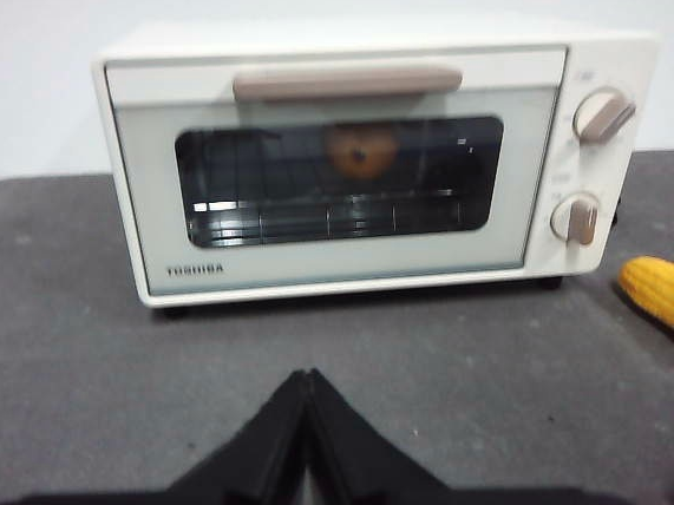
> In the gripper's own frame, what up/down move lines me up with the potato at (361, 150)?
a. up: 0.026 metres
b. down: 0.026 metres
a. up: 0.026 metres
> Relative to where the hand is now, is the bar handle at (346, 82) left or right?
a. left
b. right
b. right
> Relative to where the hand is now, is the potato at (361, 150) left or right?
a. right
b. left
a. right
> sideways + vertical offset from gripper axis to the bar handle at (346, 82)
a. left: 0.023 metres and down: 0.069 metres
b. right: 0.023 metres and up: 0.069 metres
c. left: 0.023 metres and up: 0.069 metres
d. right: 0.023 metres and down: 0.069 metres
b. right: 0.023 metres and up: 0.069 metres
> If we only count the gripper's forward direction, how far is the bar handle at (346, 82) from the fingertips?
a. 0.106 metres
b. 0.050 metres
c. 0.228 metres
c. 0.228 metres
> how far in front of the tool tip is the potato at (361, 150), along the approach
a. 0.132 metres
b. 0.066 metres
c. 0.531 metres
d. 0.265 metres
d. 0.265 metres
